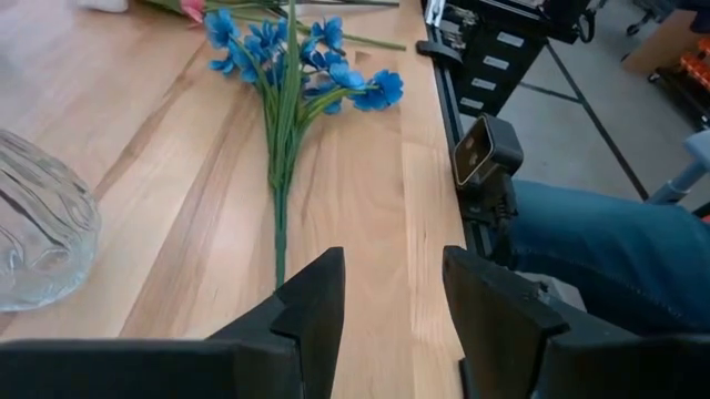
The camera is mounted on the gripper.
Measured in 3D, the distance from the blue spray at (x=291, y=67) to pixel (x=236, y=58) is 6.6 cm.
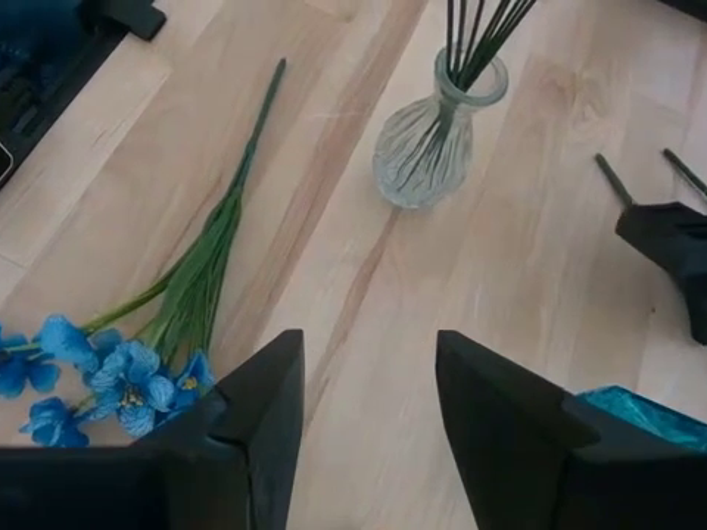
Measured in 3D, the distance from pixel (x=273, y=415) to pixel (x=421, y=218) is 27.0 cm.
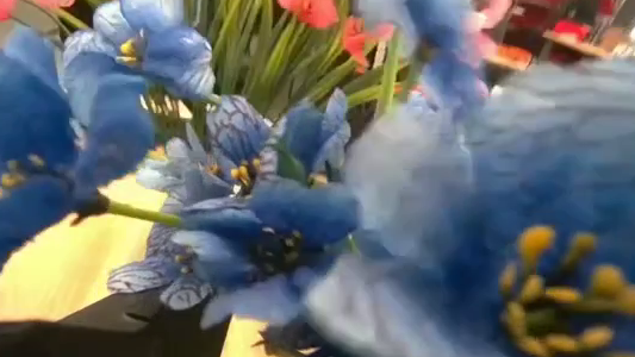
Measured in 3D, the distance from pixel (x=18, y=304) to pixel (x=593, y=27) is 503.7 cm.
